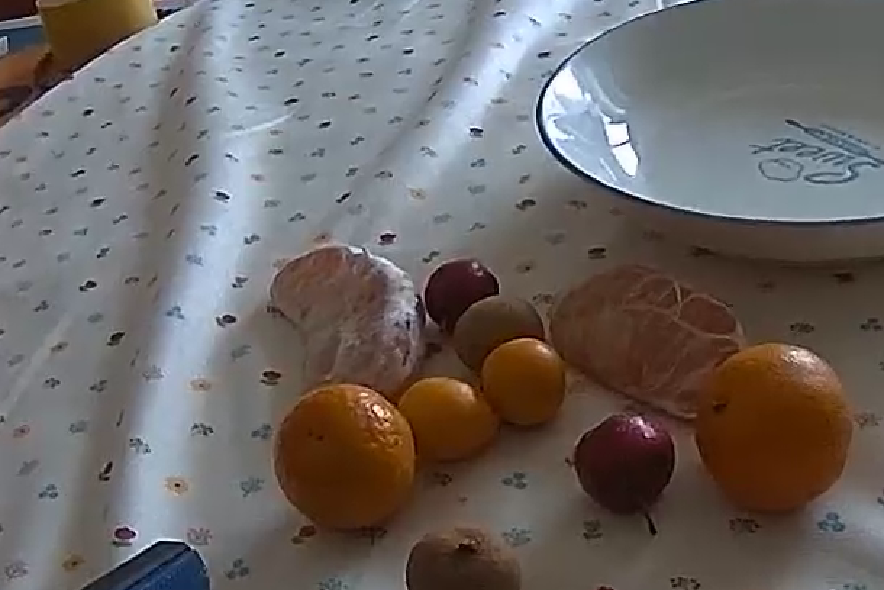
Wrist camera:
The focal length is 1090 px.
Query: A vertical partition drawn in the image halfway between the red fruit at (625,460) and the small brown fruit at (464,579) splits the picture in two. Which part holds the red fruit at (625,460): right or left?
A: left B: right
Result: B
Query: In the camera image, the red fruit at (625,460) is absent from which side of the small brown fruit at (464,579): right or left?
A: left B: right
Result: A
